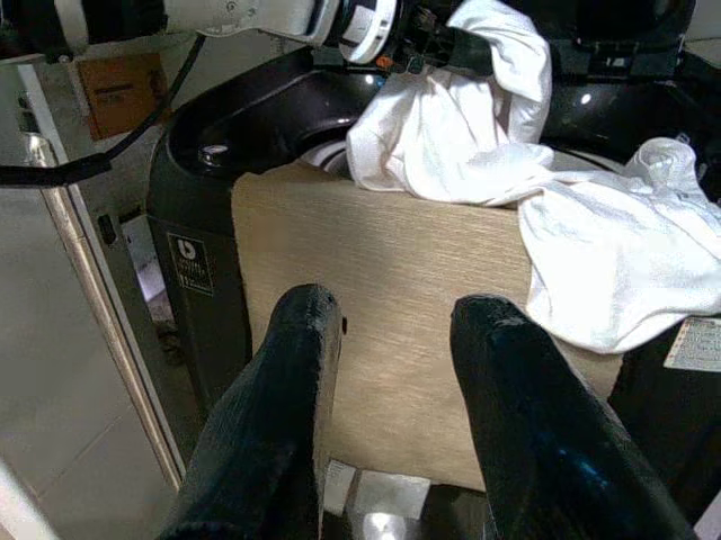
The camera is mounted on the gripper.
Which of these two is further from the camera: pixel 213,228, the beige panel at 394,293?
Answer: Pixel 213,228
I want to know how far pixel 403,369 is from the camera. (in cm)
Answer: Approx. 41.2cm
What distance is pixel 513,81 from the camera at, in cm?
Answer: Approx. 34.5cm
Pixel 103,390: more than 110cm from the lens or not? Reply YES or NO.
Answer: NO
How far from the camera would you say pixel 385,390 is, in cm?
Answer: Approx. 43.0cm
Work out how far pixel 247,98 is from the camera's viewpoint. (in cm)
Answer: Approx. 57.4cm
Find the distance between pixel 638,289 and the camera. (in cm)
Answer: Approx. 28.6cm
